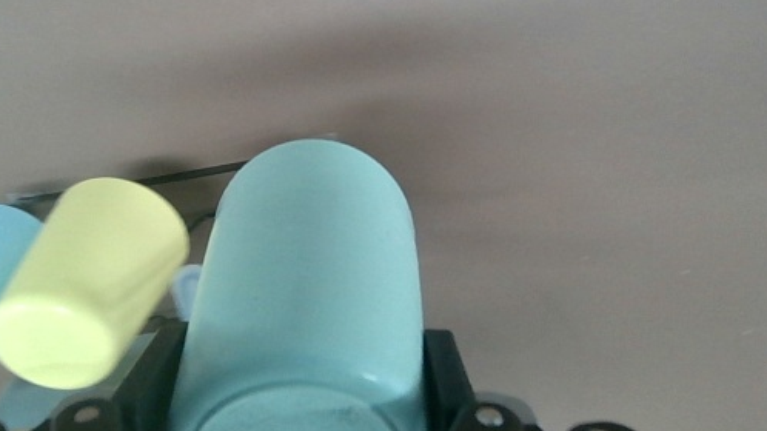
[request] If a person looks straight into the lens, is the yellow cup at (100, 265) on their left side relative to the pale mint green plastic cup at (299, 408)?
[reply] no
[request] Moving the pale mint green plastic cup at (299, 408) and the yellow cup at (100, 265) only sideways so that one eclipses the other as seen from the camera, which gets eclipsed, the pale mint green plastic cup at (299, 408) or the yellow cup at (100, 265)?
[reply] the yellow cup
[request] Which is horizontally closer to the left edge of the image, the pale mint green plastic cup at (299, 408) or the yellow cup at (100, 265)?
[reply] the yellow cup
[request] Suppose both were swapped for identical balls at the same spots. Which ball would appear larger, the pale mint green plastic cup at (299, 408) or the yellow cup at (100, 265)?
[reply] the pale mint green plastic cup
